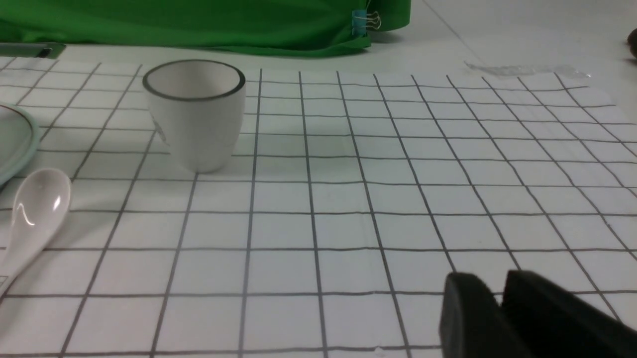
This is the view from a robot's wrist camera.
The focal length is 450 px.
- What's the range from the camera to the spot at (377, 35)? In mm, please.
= 701
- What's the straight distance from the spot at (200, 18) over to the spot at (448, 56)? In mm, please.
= 345
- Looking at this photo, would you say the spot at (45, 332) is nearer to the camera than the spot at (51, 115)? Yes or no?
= Yes
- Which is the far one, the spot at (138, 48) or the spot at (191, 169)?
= spot at (138, 48)
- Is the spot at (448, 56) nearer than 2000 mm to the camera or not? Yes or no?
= Yes
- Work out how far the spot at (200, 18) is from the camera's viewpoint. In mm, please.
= 592
